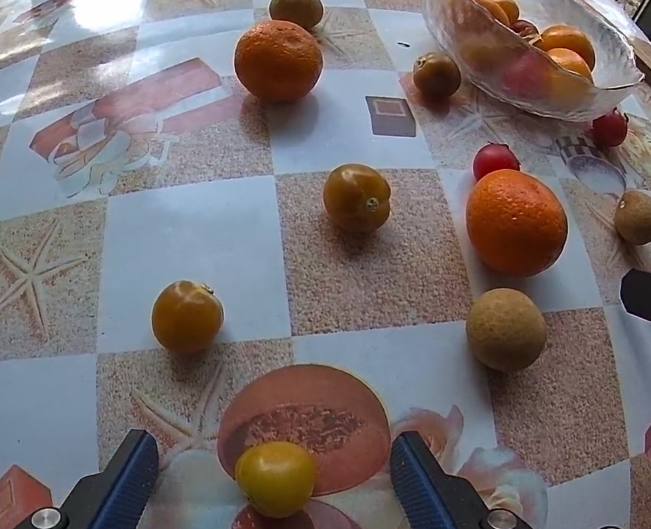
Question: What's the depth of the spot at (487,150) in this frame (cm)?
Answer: around 15.3 centimeters

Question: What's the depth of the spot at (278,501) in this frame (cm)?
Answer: around 9.5 centimeters

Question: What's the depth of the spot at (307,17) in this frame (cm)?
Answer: around 18.5 centimeters

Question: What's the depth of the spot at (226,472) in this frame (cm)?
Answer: around 10.9 centimeters

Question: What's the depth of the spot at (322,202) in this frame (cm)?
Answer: around 15.1 centimeters

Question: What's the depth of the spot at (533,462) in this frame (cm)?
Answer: around 11.8 centimeters

